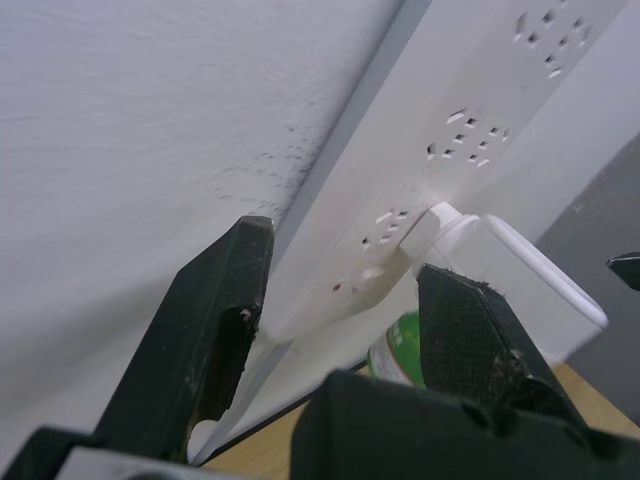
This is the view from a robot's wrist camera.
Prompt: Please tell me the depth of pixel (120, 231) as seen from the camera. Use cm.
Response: 11.2 cm

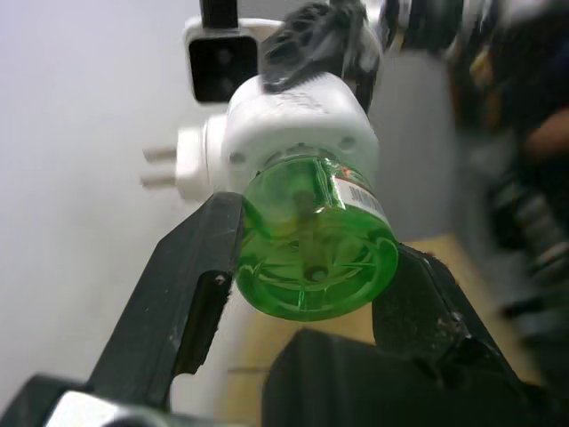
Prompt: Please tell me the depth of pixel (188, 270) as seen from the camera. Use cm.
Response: 6.6 cm

